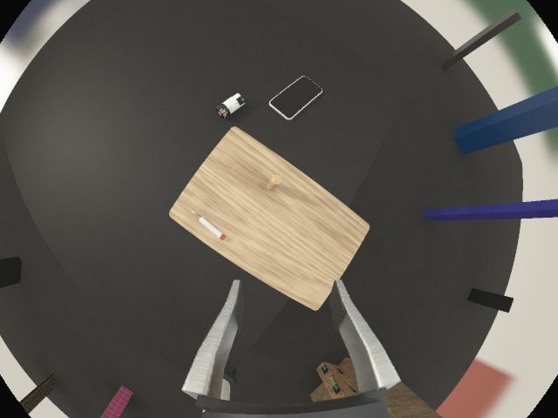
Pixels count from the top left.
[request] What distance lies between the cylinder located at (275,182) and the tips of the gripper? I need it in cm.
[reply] Around 24.5 cm
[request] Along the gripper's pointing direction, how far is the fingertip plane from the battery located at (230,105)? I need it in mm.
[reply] Around 367 mm
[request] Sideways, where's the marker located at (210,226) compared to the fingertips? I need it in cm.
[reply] Left by 14.4 cm
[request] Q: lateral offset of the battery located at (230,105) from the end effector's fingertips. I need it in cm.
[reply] Left by 10.9 cm
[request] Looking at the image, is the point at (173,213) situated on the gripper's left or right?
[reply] Left
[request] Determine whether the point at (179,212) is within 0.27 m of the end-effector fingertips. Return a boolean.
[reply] False
